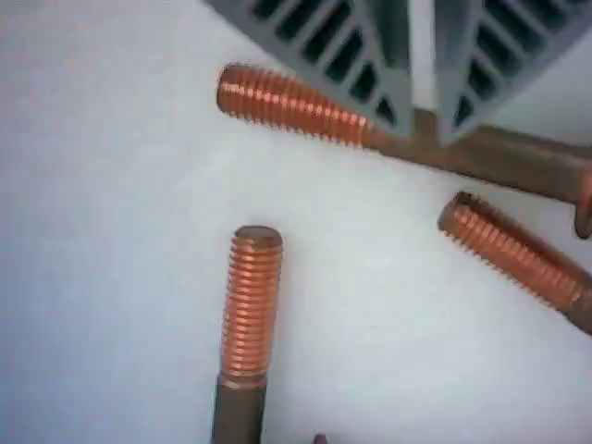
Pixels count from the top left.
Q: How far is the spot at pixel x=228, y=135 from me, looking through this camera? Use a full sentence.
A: From the lens, the spot at pixel x=228, y=135 is about 7.6 inches away.
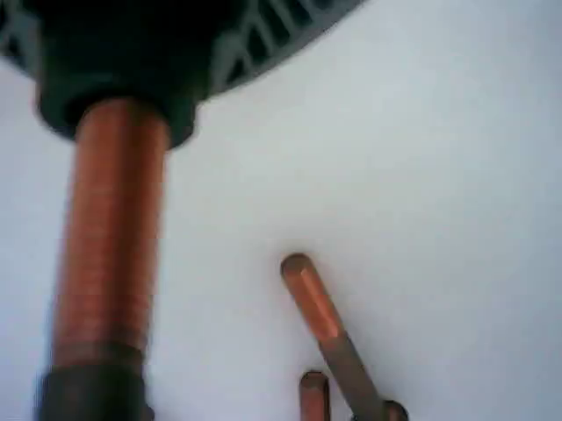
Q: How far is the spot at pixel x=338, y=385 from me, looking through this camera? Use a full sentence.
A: From the lens, the spot at pixel x=338, y=385 is about 7.6 inches away.
